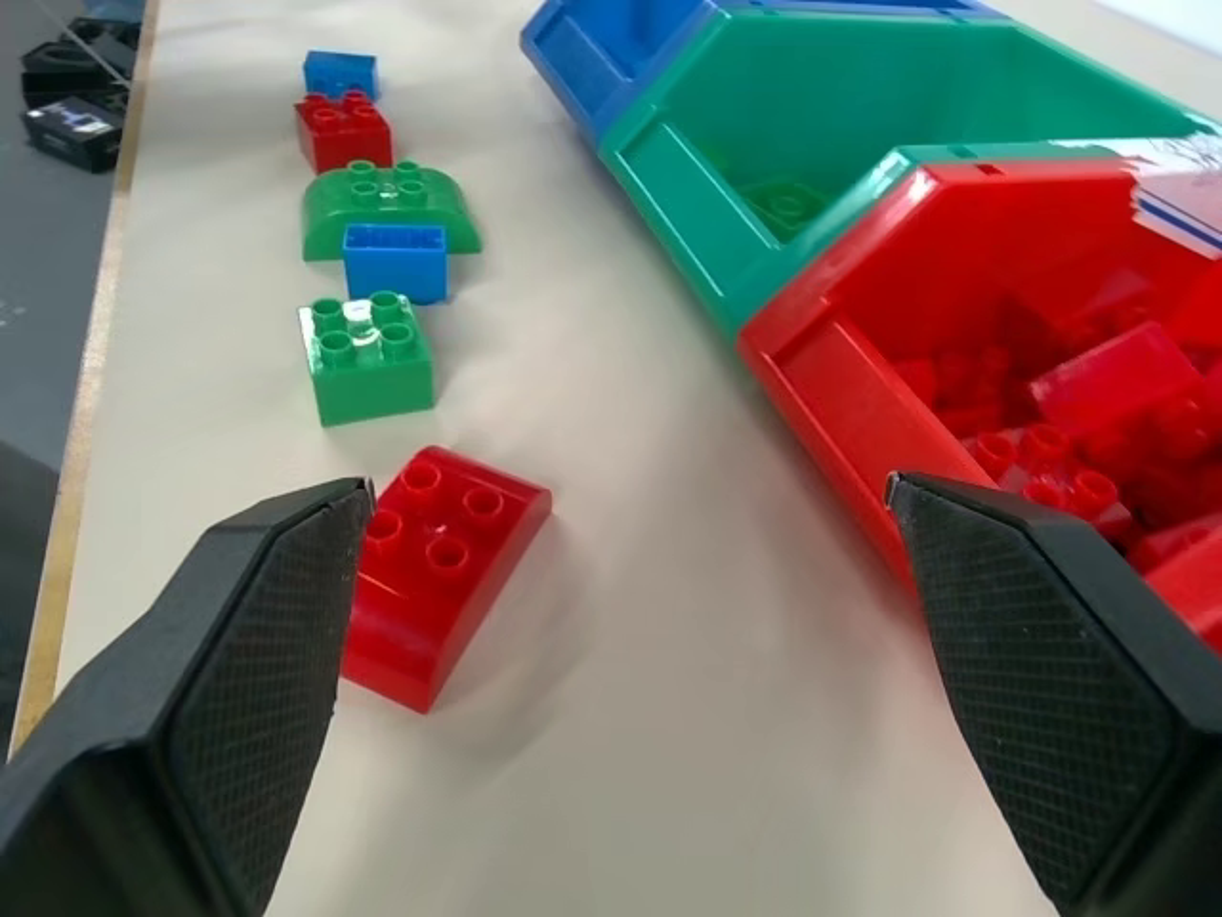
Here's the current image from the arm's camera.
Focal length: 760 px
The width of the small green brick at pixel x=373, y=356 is three centimetres.
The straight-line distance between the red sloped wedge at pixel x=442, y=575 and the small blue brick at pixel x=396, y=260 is twelve centimetres.
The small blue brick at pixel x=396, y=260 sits twenty-four centimetres from the camera.
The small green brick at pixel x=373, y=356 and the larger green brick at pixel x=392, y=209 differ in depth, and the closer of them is the small green brick.
